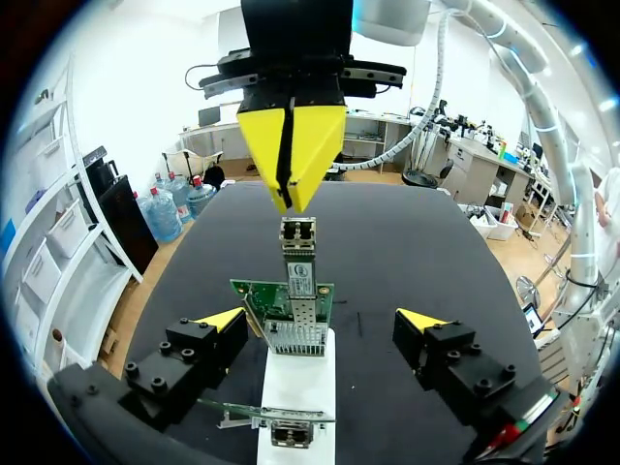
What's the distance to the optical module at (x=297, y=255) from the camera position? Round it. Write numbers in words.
Four inches.
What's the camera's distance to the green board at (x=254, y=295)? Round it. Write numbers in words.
Five inches.
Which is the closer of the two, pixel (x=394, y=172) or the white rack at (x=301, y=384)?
The white rack at (x=301, y=384).
